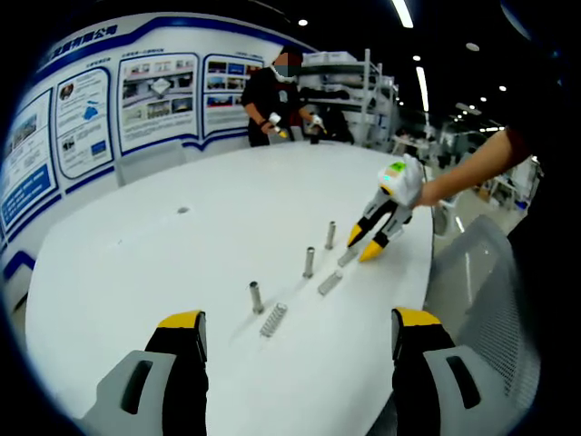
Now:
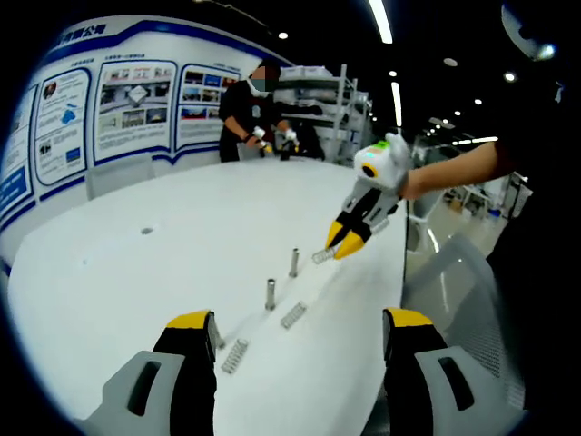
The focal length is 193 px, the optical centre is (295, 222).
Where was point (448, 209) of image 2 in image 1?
[476, 196]
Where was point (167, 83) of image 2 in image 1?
[190, 73]
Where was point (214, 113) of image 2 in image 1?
[240, 100]
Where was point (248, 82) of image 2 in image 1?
[272, 68]
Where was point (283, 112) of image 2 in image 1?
[310, 97]
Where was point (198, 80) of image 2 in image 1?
[221, 69]
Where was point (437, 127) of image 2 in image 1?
[464, 113]
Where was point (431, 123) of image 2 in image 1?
[458, 108]
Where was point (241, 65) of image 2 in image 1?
[263, 53]
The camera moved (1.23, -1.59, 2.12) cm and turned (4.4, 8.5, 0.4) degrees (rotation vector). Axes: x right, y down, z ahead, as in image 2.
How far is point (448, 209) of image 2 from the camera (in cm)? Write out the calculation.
In image 1: (476, 196)
Lens distortion: too large to triangulate
Estimated depth: about 335.2 cm
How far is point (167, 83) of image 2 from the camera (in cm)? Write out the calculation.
In image 1: (190, 73)
Lens distortion: too large to triangulate
Estimated depth: about 135.5 cm
